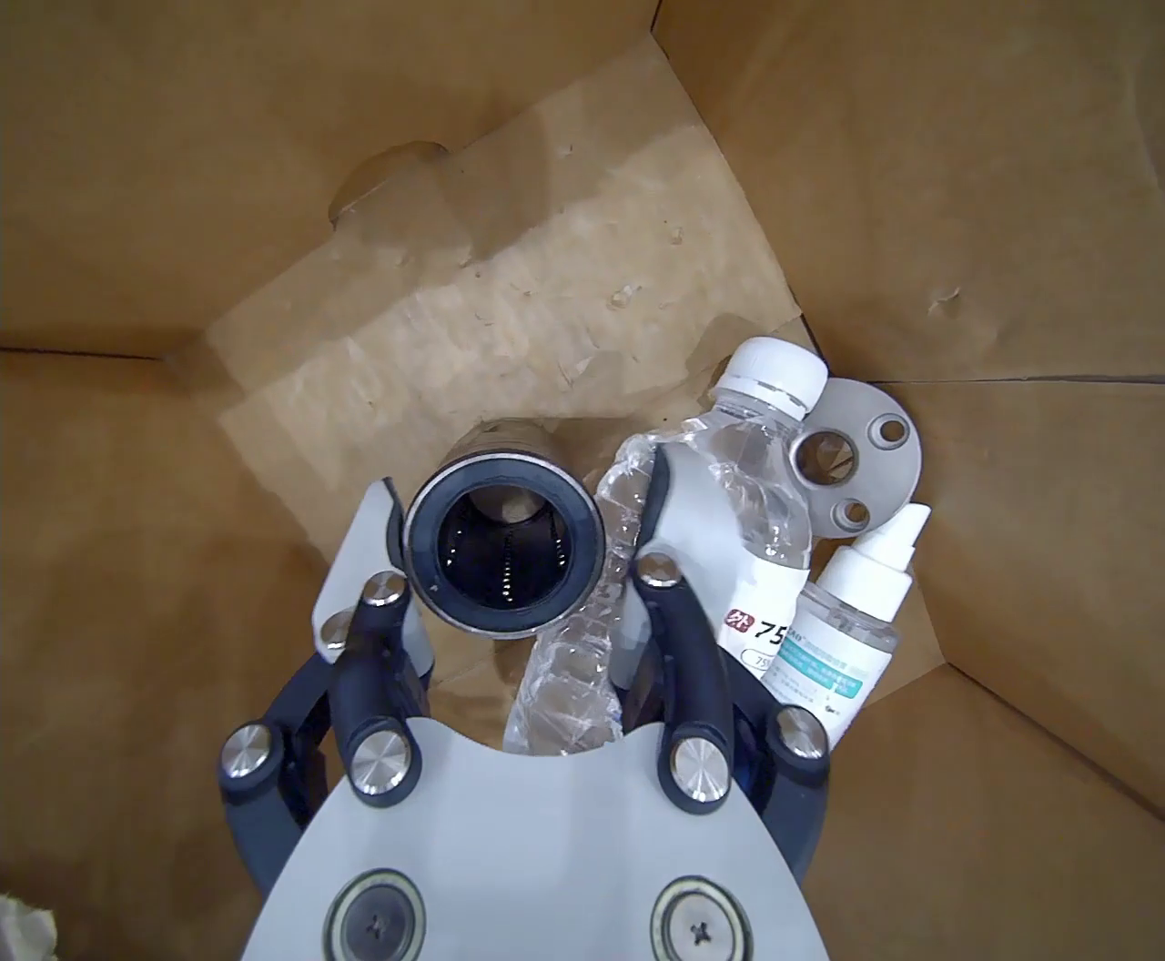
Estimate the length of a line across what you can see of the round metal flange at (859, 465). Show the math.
Physical size: about 5.3 cm
Edges: (828, 379), (881, 525)
Size in pixels = sqrt((881 - 828)^2 + (525 - 379)^2) = 155 px
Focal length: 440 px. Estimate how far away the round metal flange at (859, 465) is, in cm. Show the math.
Depth = focal length * physical size / size in pixels = 440 * 5.3 / 155 = 15.0 cm
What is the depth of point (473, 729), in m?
0.204
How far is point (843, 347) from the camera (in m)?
0.158
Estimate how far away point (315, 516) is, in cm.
17.8
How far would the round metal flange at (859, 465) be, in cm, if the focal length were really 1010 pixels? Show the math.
Depth = focal length * physical size / size in pixels = 1010 * 5.3 / 155 = 34.5 cm
